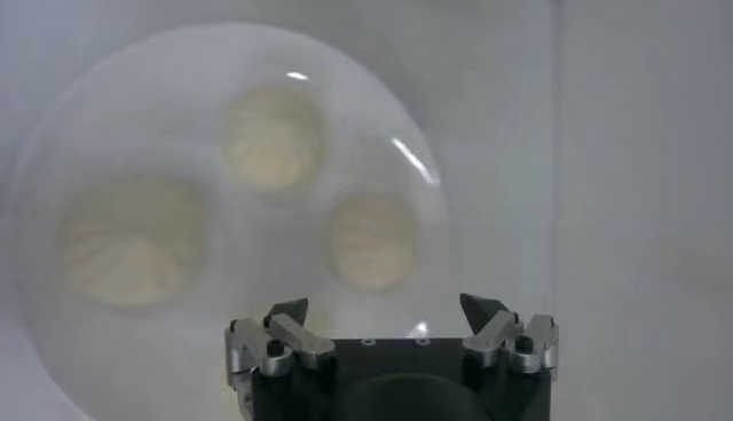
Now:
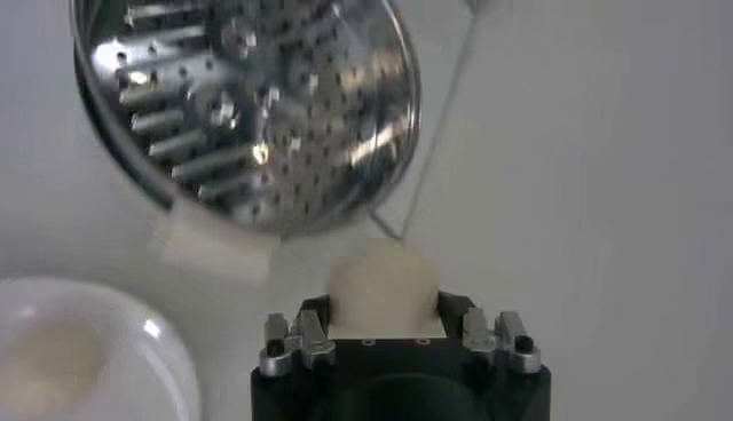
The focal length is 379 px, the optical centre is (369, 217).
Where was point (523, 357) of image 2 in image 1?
on the gripper
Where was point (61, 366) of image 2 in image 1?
[266, 172]
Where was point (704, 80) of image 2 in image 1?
out of view
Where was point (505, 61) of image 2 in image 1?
out of view
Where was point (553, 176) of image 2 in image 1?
out of view
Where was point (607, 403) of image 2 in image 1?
out of view
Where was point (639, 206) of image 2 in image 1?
out of view
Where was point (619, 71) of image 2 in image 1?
out of view
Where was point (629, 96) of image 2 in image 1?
out of view
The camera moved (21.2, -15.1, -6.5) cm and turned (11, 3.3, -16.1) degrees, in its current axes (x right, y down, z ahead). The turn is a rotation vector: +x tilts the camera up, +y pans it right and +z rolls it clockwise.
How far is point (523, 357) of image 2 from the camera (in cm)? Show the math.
Match in image 1: it moves with the camera, so can't triangulate
Depth ≈ 14.8 cm
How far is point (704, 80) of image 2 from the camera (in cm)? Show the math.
Match in image 1: out of view, so can't triangulate
Depth ≈ 48.0 cm
